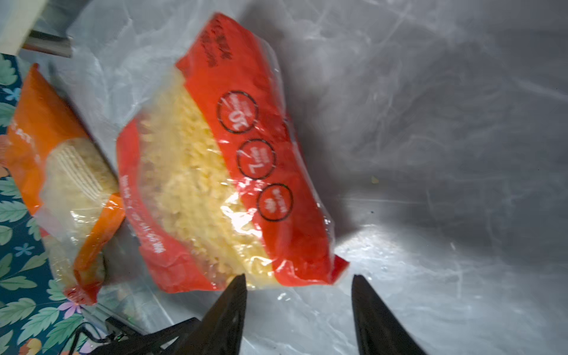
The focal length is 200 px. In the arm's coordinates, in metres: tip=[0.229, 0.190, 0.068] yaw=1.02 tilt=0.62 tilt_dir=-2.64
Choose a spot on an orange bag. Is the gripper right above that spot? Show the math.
Orange bag: pixel (225, 212)
Spot straight below the gripper: (313, 261)
Offset right in the image ≈ -0.052 m
Offset up in the image ≈ 0.022 m
Image right, in the arm's axes = (cos(yaw), sin(yaw)) = (cos(1.02), sin(1.02)) = (0.523, 0.852)
Image up, in the arm's axes = (-sin(yaw), cos(yaw)) = (-0.852, 0.523)
Move = offset right × image right + offset up × image up = -0.052 × (0.523, 0.852) + 0.022 × (-0.852, 0.523) = (-0.046, -0.033) m
New position = tip + move = (0.229, 0.190) + (-0.046, -0.033) = (0.183, 0.157) m
Length of the move = √((-0.046)² + (-0.033)²) = 0.057 m
Lined up (within 0.02 m)? 0.057 ≥ 0.02, so no
